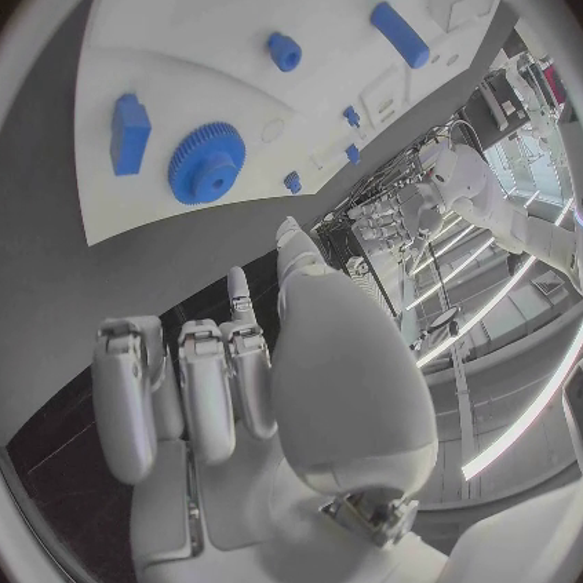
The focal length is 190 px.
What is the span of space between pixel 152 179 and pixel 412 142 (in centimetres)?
73.4

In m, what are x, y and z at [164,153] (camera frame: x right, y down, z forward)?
(-0.080, -0.071, 0.090)

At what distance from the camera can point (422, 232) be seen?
29.0cm

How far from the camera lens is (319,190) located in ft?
1.329

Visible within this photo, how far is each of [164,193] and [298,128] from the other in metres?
0.132

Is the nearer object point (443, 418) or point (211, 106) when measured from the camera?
point (211, 106)

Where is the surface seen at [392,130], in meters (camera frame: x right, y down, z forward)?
(0.209, -0.272, 0.301)

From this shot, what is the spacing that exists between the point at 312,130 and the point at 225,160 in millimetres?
114

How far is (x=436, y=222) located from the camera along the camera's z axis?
0.278 metres

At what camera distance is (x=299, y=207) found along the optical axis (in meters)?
0.431

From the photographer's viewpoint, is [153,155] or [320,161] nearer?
[153,155]

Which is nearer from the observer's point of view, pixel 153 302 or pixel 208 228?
pixel 208 228

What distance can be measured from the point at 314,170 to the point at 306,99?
0.155m

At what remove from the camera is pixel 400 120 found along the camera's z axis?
27.2 centimetres

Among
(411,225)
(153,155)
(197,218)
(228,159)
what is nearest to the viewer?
(153,155)

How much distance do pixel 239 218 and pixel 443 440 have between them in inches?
137.82

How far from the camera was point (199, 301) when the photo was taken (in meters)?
0.726

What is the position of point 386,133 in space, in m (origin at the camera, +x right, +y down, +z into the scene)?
(0.194, -0.261, 0.300)

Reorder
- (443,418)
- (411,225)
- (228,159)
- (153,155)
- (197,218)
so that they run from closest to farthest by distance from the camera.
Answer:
(153,155) < (228,159) < (197,218) < (411,225) < (443,418)

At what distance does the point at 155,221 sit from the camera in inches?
5.47

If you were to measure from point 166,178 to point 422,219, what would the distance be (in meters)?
0.393

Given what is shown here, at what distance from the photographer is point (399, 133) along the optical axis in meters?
0.338

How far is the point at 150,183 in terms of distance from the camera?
0.100 meters
